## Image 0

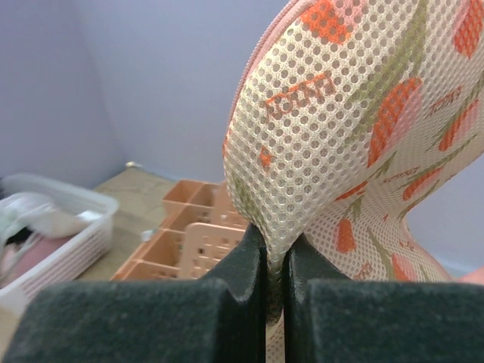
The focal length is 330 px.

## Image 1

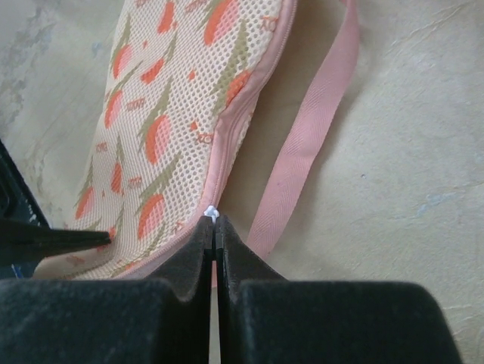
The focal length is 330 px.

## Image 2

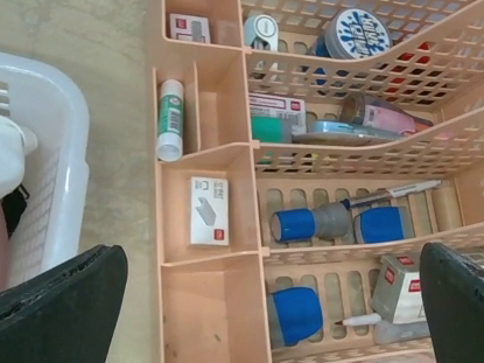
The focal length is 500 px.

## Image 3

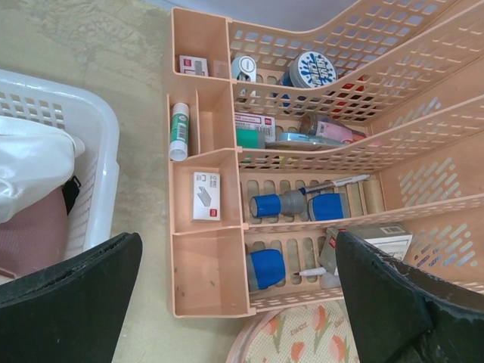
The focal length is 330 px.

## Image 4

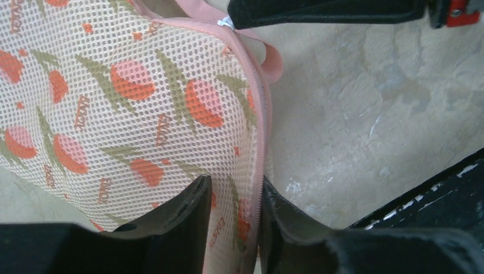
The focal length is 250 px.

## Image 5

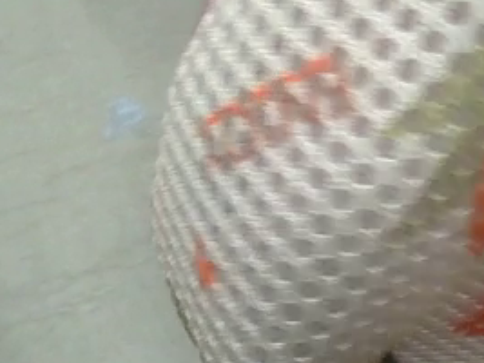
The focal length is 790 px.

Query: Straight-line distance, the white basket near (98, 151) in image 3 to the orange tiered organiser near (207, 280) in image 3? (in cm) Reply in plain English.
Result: About 18.8 centimeters.
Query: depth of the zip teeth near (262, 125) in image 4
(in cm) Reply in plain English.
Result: It's 11.8 centimeters away.
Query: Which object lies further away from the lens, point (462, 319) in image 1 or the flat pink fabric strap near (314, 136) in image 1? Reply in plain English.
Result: That's the flat pink fabric strap near (314, 136) in image 1.
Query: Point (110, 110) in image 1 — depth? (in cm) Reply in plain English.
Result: 25.1 centimeters or so.
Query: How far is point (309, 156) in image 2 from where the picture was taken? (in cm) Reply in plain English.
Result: I'd estimate 41.8 centimeters.
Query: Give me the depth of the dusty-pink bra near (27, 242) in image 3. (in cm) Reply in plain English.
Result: I'd say 28.4 centimeters.
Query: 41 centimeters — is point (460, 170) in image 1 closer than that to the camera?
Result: yes
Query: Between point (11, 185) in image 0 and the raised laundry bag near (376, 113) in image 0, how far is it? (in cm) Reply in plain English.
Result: Just about 91.7 centimeters.
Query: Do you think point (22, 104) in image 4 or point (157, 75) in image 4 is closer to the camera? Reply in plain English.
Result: Point (157, 75) in image 4.
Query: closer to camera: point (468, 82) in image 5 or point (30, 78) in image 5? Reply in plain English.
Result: Point (468, 82) in image 5 is nearer the lens.
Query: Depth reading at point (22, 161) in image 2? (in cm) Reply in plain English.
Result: Roughly 32.4 centimeters.
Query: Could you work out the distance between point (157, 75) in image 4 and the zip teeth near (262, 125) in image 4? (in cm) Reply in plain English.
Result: My estimate is 6.8 centimeters.
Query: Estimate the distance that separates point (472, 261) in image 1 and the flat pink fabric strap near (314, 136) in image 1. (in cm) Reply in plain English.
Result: About 10.1 centimeters.
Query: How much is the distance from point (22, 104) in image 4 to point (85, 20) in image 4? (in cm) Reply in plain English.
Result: About 7.7 centimeters apart.
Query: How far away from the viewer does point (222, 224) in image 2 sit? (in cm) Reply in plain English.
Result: Looks like 39.6 centimeters.
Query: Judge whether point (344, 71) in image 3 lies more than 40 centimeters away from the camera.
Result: yes
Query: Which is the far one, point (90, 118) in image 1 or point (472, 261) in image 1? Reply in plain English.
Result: Point (90, 118) in image 1.
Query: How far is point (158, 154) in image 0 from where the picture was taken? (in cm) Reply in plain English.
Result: I'd estimate 93.8 centimeters.
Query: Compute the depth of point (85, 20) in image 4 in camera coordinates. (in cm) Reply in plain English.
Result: Approximately 14.3 centimeters.
